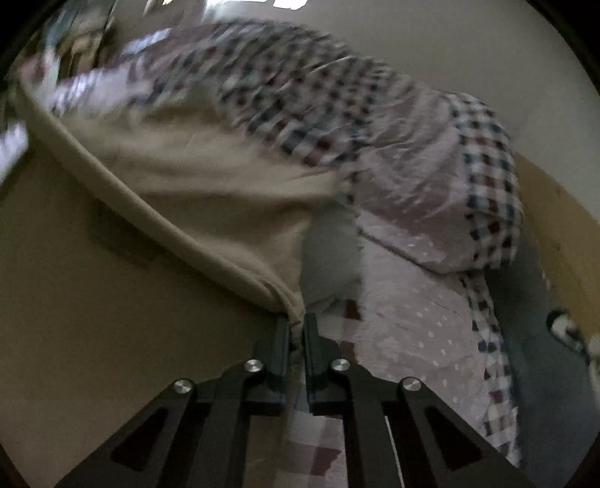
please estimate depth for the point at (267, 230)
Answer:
16.4 cm or so.
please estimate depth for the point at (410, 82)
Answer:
44.5 cm or so.
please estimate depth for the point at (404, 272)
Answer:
29.4 cm or so.
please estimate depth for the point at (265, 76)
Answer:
42.2 cm or so.
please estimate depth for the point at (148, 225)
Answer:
10.9 cm or so.
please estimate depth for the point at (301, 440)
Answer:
12.6 cm or so.
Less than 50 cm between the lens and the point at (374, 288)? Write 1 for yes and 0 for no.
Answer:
1
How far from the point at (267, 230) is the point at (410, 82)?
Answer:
roughly 65.4 cm
